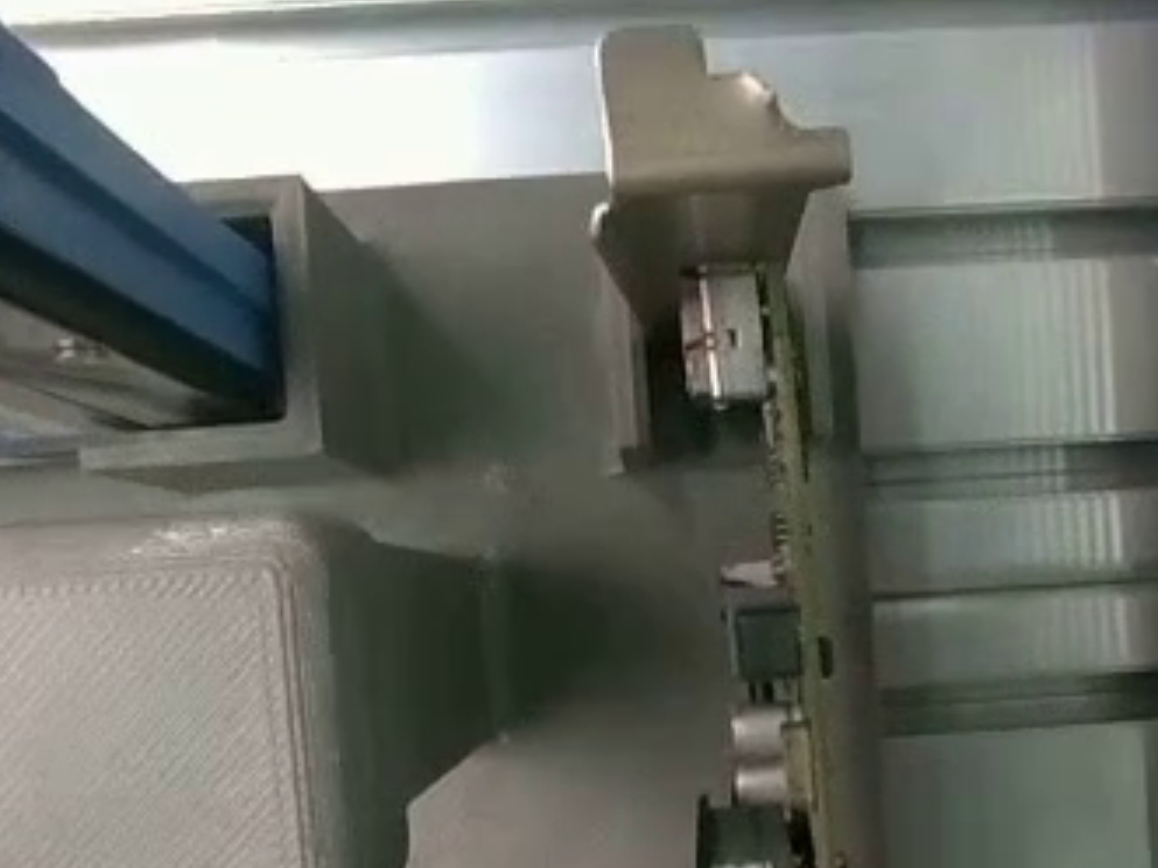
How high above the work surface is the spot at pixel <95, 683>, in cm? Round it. about 14 cm
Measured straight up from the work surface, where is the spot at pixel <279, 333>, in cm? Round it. about 4 cm
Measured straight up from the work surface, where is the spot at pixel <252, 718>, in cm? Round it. about 14 cm
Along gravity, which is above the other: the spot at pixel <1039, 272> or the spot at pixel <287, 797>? the spot at pixel <287, 797>
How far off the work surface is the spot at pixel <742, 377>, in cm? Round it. about 8 cm
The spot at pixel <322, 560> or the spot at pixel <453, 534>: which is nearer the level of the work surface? the spot at pixel <453, 534>
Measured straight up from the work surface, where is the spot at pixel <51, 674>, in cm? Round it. about 14 cm
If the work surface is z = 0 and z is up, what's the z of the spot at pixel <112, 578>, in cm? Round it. about 14 cm
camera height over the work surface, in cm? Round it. about 23 cm
